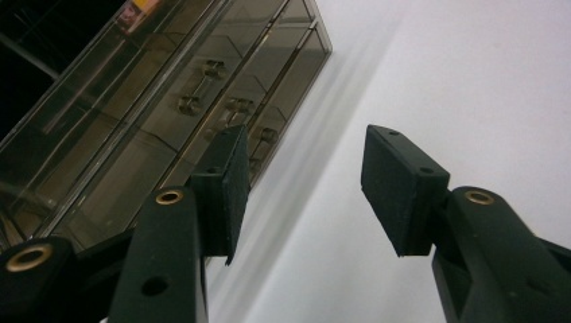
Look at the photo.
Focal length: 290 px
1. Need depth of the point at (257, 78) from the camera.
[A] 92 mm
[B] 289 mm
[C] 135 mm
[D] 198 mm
D
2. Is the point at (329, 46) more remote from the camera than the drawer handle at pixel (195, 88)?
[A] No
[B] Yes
B
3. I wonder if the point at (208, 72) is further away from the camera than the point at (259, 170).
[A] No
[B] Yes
A
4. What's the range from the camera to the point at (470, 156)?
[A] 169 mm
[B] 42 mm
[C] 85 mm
A
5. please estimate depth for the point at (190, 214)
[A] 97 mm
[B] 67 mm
B
